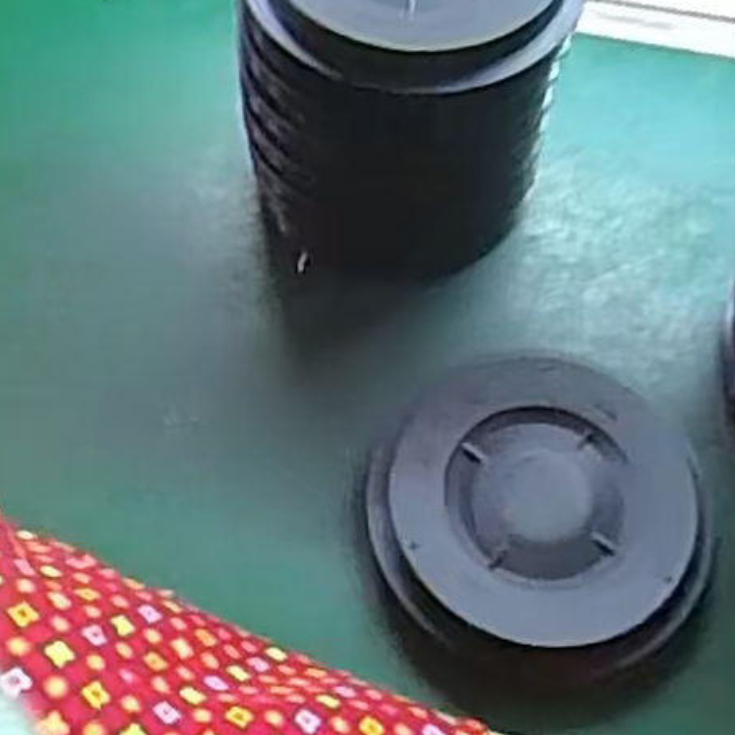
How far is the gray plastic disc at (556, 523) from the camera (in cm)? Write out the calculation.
Opposite edges: (361, 527), (711, 527)
Physical size ≈ 12.9 cm
Size in pixels = 711 − 361 = 350 px
Focal length ≈ 1160 px
Distance = focal length × physical size ÷ size in pixels = 1160 × 12.9 ÷ 350 = 42.8 cm
